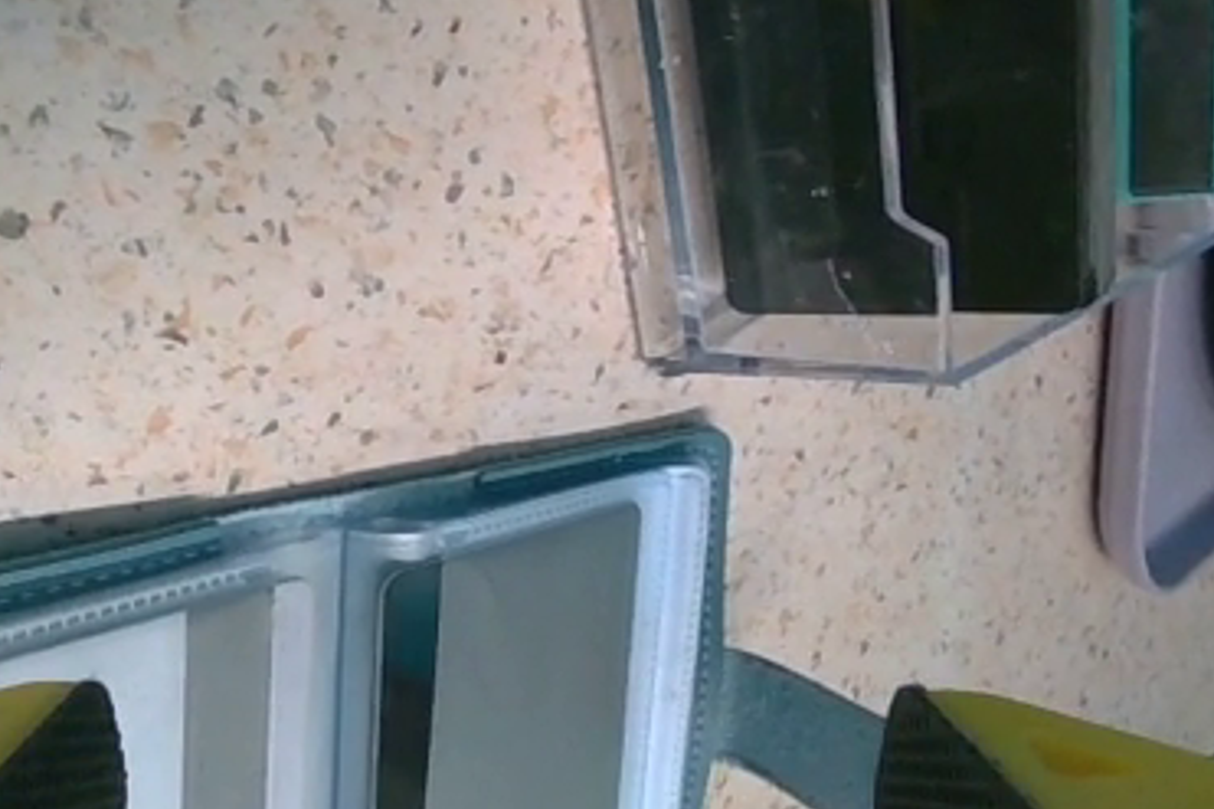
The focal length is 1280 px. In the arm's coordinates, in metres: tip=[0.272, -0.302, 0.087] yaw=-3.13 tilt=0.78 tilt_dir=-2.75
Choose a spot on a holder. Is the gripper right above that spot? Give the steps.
Holder: pixel (224, 617)
Where the gripper would land: (57, 476)
Gap right in the picture: about 0.016 m
Gap up in the picture: about -0.019 m
Picture right, in the arm's axes = (cos(yaw), sin(yaw)) = (cos(-3.13), sin(-3.13)) = (-1.000, -0.012)
Picture up, in the arm's axes = (-sin(yaw), cos(yaw)) = (0.012, -1.000)
Move = gap right * picture right + gap up * picture up = 0.016 * (-1.000, -0.012) + (-0.019) * (0.012, -1.000) = (-0.016, 0.019) m
Goal = tip + move = (0.272, -0.302) + (-0.016, 0.019) = (0.256, -0.283) m
Length of the move = sqrt((-0.016)^2 + 0.019^2) = 0.025 m
Lined up (within 0.02 m)? 0.025 >= 0.02, so no
